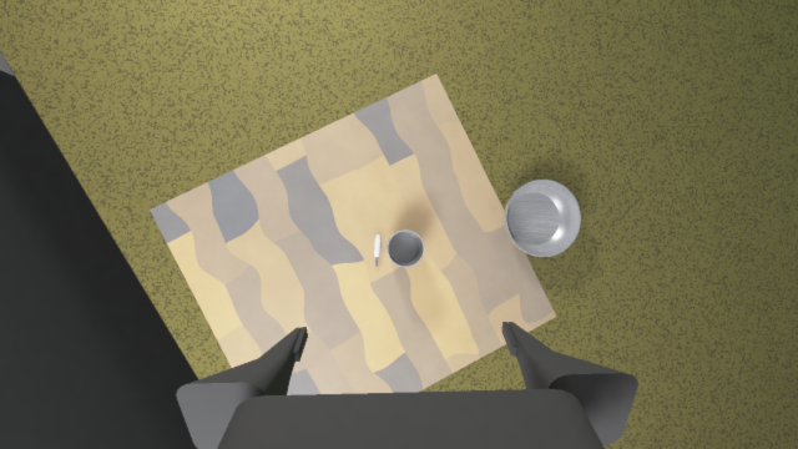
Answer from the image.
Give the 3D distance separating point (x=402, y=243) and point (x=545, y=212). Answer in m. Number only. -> 0.21
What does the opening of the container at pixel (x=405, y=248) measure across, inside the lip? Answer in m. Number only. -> 0.04
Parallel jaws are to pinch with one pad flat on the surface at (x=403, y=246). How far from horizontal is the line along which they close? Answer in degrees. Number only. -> 90
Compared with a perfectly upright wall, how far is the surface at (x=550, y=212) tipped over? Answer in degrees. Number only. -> 90
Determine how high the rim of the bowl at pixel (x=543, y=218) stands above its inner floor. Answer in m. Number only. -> 0.03
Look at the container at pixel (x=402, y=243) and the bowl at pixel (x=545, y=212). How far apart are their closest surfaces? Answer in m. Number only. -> 0.11
